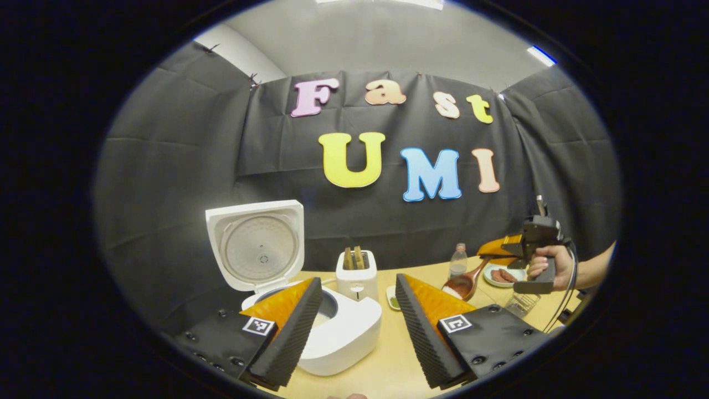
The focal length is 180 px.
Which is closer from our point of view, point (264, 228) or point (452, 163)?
point (264, 228)

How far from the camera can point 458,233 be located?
2.962 feet

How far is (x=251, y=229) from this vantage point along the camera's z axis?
0.36 metres

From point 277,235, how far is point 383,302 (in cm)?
47.6

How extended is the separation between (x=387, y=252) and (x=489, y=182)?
0.81 meters

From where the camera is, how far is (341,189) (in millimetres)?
910

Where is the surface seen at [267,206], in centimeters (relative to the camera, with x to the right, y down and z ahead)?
(-20.3, 1.3, 37.4)

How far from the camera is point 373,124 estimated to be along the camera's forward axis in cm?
90.4

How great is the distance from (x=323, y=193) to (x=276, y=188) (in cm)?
27.1

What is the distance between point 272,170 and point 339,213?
46.2 cm

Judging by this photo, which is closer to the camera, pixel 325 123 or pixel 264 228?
pixel 264 228

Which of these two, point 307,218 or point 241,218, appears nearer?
point 241,218

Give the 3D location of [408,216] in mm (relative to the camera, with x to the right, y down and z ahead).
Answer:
(287, 92, 922)

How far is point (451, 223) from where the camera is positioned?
0.91 metres

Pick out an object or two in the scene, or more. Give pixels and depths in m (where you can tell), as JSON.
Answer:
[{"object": "wooden spoon", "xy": [466, 282]}, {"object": "toaster", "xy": [357, 271], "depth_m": 0.540}, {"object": "white rice cooker", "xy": [343, 338]}]

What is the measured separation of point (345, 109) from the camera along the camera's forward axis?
89.7 centimetres

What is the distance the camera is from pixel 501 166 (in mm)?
858

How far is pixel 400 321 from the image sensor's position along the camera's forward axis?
43.8cm
